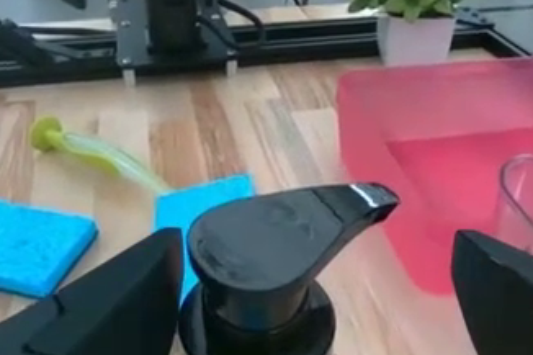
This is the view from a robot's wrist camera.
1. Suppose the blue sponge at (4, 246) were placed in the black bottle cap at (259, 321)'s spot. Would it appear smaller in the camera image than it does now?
no
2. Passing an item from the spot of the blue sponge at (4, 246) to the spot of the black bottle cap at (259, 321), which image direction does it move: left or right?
right
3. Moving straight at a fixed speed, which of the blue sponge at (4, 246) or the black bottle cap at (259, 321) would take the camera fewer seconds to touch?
the black bottle cap
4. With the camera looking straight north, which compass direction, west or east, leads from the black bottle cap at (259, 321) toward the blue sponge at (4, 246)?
west
